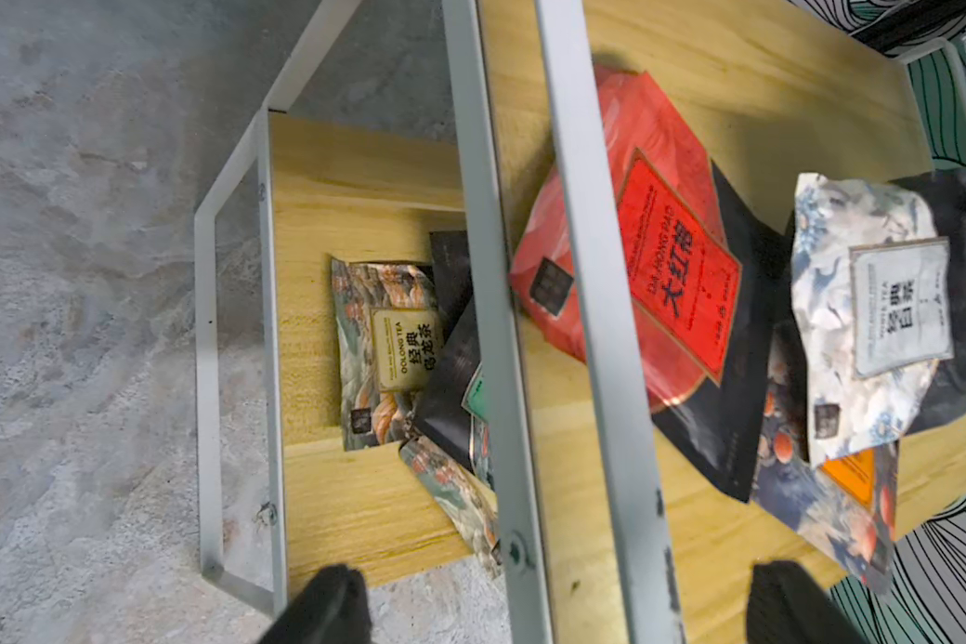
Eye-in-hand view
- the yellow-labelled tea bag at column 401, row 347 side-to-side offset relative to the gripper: 3 inches left
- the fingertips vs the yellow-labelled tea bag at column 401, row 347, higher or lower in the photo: lower
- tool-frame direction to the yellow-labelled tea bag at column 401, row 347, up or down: down
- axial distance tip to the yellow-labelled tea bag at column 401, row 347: 7 inches
